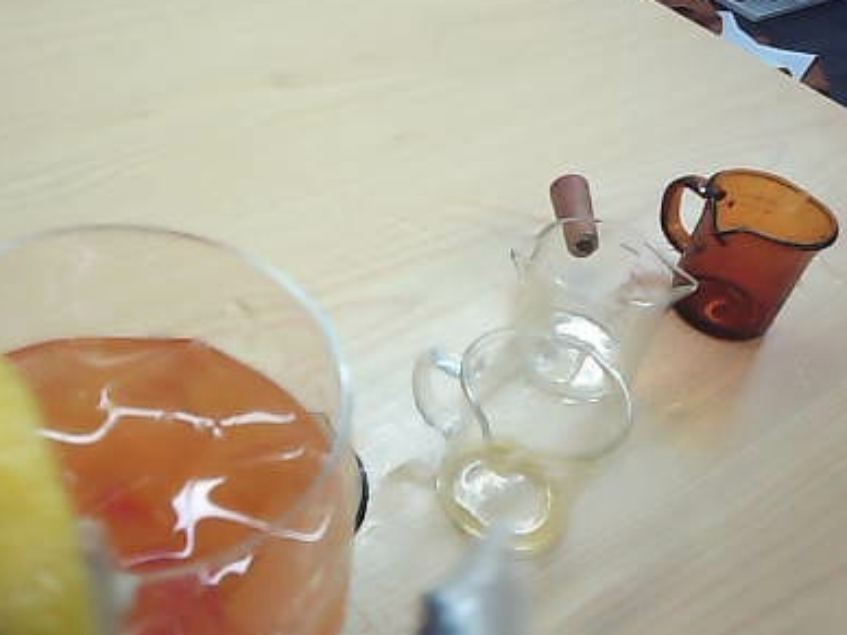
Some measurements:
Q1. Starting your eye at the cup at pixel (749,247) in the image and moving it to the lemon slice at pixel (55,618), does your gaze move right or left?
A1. Left

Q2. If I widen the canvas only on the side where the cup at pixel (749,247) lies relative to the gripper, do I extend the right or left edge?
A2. Right

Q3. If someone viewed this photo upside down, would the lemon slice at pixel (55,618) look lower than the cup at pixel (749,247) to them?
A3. No

